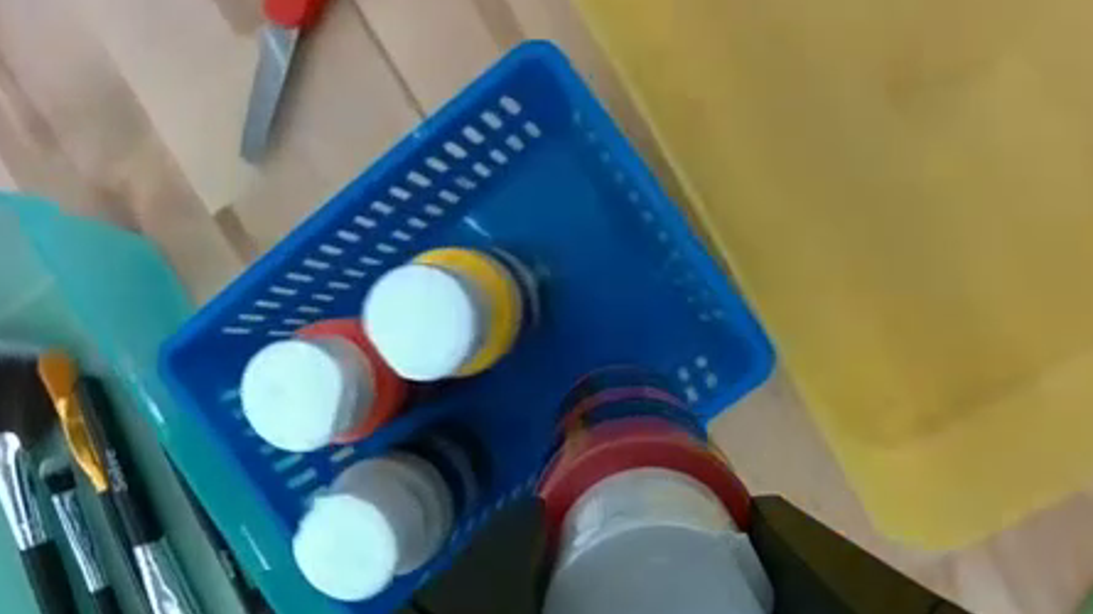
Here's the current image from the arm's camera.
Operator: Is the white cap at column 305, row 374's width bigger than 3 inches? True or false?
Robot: false
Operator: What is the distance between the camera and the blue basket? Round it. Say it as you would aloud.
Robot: eleven inches
